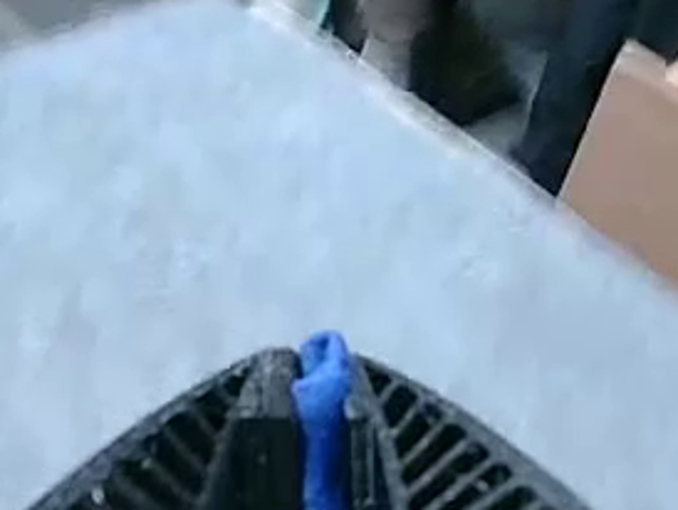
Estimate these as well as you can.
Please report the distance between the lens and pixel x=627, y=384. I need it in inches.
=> Approximately 19 inches.
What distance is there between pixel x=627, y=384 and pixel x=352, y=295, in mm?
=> Approximately 127 millimeters.
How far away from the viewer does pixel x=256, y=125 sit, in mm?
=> Approximately 605 millimeters.
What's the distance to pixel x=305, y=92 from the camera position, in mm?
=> Approximately 635 millimeters.
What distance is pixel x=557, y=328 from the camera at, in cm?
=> Approximately 51 centimeters.
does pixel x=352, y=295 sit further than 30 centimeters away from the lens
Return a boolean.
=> True
